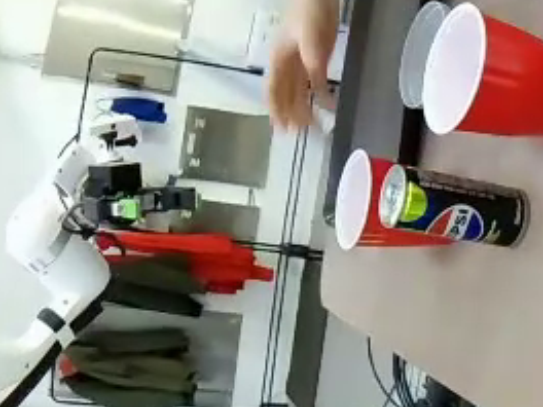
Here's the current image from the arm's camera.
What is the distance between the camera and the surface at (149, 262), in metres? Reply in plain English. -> The surface at (149, 262) appears at a camera distance of 4.165 m.
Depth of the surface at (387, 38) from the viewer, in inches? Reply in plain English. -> The camera sees the surface at (387, 38) at a depth of 39.5 in.
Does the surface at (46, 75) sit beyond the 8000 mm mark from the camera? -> no
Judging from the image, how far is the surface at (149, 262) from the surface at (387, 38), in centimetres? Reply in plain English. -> Taking depth into account, the surface at (149, 262) and the surface at (387, 38) are 331.8 cm apart.
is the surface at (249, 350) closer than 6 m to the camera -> yes
